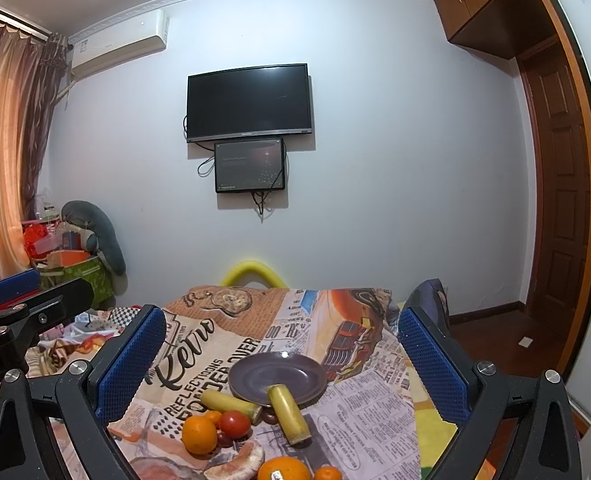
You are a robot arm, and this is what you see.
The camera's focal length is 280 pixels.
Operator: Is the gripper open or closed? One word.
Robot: Open
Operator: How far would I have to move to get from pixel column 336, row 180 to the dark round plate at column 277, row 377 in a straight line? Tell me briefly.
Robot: ~4.0 ft
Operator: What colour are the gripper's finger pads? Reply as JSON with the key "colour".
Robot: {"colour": "blue"}
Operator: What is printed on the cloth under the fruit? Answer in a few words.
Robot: newspaper-style text and food pictures
